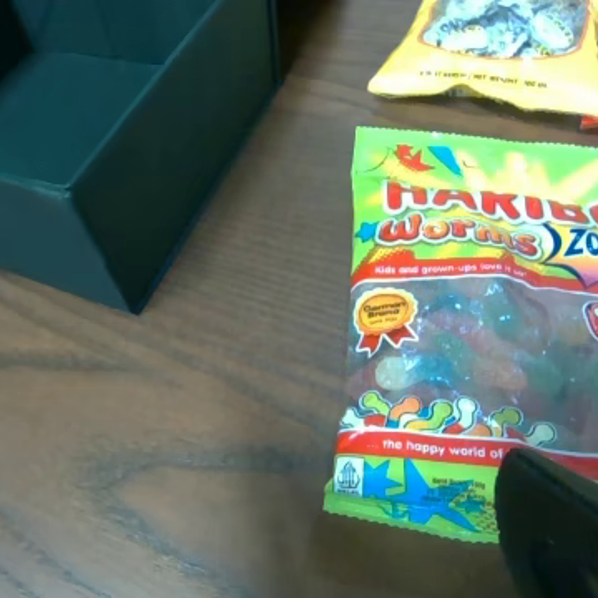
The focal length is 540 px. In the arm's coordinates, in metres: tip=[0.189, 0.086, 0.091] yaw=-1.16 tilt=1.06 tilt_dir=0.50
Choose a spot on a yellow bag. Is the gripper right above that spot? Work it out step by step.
Yellow bag: pixel (509, 50)
Going straight down, the gripper lands at: (276, 584)
Gap right in the image ≈ 0.133 m
Gap up in the image ≈ 0.235 m
Image right, in the arm's axes = (cos(yaw), sin(yaw)) = (cos(-1.16), sin(-1.16)) = (0.399, -0.917)
Image up, in the arm's axes = (-sin(yaw), cos(yaw)) = (0.917, 0.399)
Move = gap right × image right + gap up × image up = 0.133 × (0.399, -0.917) + 0.235 × (0.917, 0.399) = (0.269, -0.028) m
Goal = tip + move = (0.189, 0.086) + (0.269, -0.028) = (0.458, 0.058) m
Distance to move = √(0.269² + (-0.028)²) = 0.270 m
Lined up (within 0.02 m)? 0.270 ≥ 0.02, so no
